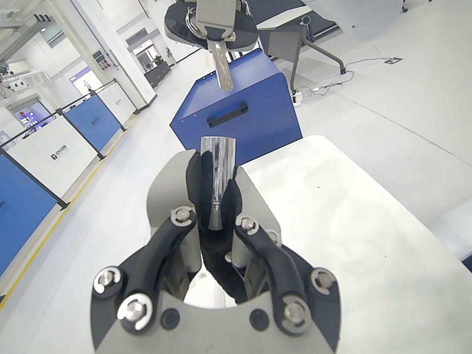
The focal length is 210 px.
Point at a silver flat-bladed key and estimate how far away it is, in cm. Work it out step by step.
Location: (221, 65)
Opposite edges: (215, 41), (229, 90)
Size in pixels = sqrt((229 - 215)^2 + (90 - 41)^2) = 51 px
Real size ≈ 2.9 cm
Depth = focal length * real size / size in pixels = 210 * 2.9 / 51 = 11.9 cm
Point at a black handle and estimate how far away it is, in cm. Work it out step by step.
Location: (238, 113)
Opposite edges: (208, 123), (247, 106)
Size in pixels = sqrt((247 - 208)^2 + (123 - 106)^2) = 43 px
Real size ≈ 13.9 cm
Depth = focal length * real size / size in pixels = 210 * 13.9 / 43 = 67.9 cm
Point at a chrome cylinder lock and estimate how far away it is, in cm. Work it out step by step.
Location: (219, 165)
Opposite edges: (218, 136), (218, 229)
Size in pixels = 229 - 136 = 93 px
Real size ≈ 5.0 cm
Depth = focal length * real size / size in pixels = 210 * 5.0 / 93 = 11.3 cm
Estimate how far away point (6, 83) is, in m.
5.134
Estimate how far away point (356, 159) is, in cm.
131.1
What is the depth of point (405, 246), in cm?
32.3
